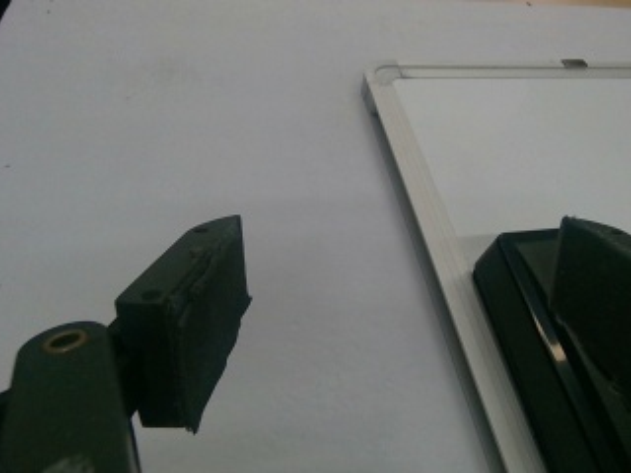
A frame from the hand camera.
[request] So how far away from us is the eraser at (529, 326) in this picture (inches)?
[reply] 6.0 inches
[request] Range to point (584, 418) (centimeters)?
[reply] 13.2 centimeters
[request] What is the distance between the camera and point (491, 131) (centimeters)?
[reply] 25.2 centimeters
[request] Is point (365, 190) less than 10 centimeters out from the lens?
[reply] nope
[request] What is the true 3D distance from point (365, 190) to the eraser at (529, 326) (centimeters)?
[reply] 10.8 centimeters
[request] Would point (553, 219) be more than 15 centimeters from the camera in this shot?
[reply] yep
